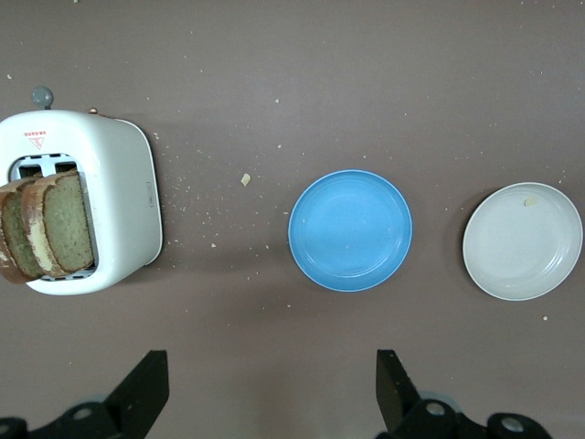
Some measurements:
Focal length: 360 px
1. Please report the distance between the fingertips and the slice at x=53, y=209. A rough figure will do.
12 inches
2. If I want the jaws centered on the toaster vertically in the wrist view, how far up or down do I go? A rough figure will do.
up: 5 inches
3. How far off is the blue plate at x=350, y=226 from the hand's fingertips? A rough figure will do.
17 inches
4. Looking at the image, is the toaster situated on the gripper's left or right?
left
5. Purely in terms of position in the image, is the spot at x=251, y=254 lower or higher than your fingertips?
higher
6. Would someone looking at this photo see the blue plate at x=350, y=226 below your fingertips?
no
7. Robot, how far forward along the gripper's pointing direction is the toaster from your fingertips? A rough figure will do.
10 inches
